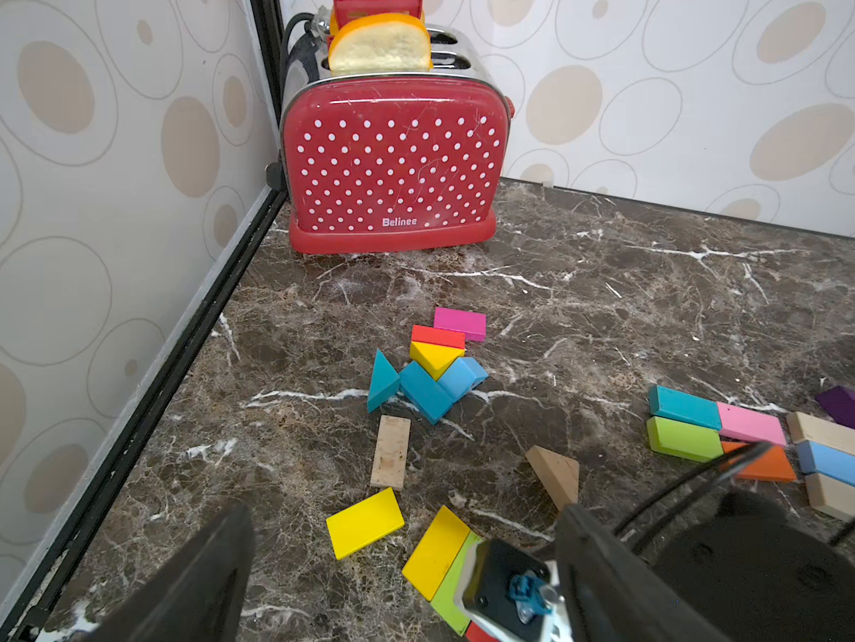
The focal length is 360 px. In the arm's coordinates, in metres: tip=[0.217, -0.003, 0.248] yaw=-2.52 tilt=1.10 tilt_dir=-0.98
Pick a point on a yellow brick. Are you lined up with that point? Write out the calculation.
Yellow brick: pixel (373, 518)
Where the gripper would land if lowered vertically: (382, 574)
Offset right in the picture ~ -0.010 m
Offset up in the picture ~ 0.036 m
Picture right, in the arm's axes = (cos(yaw), sin(yaw)) = (cos(-2.52), sin(-2.52)) = (-0.813, -0.582)
Picture up, in the arm's axes = (-sin(yaw), cos(yaw)) = (0.582, -0.813)
Move = offset right * picture right + offset up * picture up = -0.010 * (-0.813, -0.582) + 0.036 * (0.582, -0.813) = (0.029, -0.023) m
Goal = tip + move = (0.217, -0.003) + (0.029, -0.023) = (0.246, -0.026) m
Distance to move = sqrt(0.029**2 + (-0.023)**2) = 0.037 m
Lined up (within 0.02 m)? 0.037 >= 0.02, so no
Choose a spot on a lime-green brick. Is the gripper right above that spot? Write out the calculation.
Lime-green brick: pixel (676, 437)
Where the gripper would land if lowered vertically: (382, 574)
Offset right in the picture ~ 0.285 m
Offset up in the picture ~ 0.102 m
Picture right, in the arm's axes = (cos(yaw), sin(yaw)) = (cos(-2.52), sin(-2.52)) = (-0.813, -0.582)
Picture up, in the arm's axes = (-sin(yaw), cos(yaw)) = (0.582, -0.813)
Move = offset right * picture right + offset up * picture up = 0.285 * (-0.813, -0.582) + 0.102 * (0.582, -0.813) = (-0.172, -0.249) m
Goal = tip + move = (0.217, -0.003) + (-0.172, -0.249) = (0.045, -0.252) m
Distance to move = sqrt((-0.172)**2 + (-0.249)**2) = 0.303 m
Lined up (within 0.02 m)? 0.303 >= 0.02, so no
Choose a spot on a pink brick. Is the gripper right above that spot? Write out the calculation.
Pink brick: pixel (743, 424)
Where the gripper would land if lowered vertically: (382, 574)
Offset right in the picture ~ 0.363 m
Offset up in the picture ~ 0.117 m
Picture right, in the arm's axes = (cos(yaw), sin(yaw)) = (cos(-2.52), sin(-2.52)) = (-0.813, -0.582)
Picture up, in the arm's axes = (-sin(yaw), cos(yaw)) = (0.582, -0.813)
Move = offset right * picture right + offset up * picture up = 0.363 * (-0.813, -0.582) + 0.117 * (0.582, -0.813) = (-0.227, -0.306) m
Goal = tip + move = (0.217, -0.003) + (-0.227, -0.306) = (-0.010, -0.309) m
Distance to move = sqrt((-0.227)**2 + (-0.306)**2) = 0.381 m
Lined up (within 0.02 m)? 0.381 >= 0.02, so no
